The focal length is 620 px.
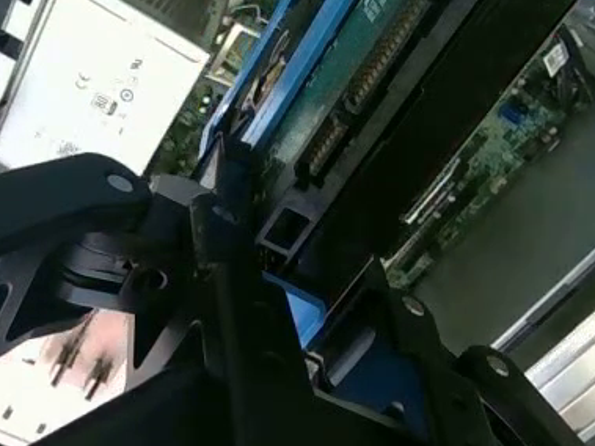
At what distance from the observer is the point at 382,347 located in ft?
0.39

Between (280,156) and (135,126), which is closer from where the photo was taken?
(280,156)

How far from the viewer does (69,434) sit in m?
0.07

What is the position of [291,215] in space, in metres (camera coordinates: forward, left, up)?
(0.127, 0.001, 0.001)

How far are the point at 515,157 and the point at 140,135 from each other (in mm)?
300

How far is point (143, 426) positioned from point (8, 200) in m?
0.04

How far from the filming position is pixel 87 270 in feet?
0.35

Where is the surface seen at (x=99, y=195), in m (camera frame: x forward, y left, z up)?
(0.105, 0.034, 0.005)

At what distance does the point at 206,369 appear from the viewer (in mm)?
85

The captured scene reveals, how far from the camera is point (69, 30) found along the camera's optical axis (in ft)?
0.96

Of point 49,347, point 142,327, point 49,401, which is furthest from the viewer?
point 49,401

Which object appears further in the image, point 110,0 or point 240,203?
point 110,0

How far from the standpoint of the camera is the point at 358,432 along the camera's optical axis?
8.8 cm

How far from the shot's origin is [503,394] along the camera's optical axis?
115mm

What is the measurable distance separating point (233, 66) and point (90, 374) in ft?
1.13

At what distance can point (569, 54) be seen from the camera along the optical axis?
1.283ft

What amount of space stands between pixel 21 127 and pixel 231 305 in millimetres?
272

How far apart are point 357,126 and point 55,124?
243 mm

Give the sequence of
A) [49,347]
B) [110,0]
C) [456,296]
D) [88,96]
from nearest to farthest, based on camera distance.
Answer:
[110,0], [88,96], [456,296], [49,347]

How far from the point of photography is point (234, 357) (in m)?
0.08

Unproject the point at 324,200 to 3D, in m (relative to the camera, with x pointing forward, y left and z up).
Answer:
(0.126, -0.005, 0.005)

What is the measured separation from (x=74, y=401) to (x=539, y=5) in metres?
0.64

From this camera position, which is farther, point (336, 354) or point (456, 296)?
point (456, 296)
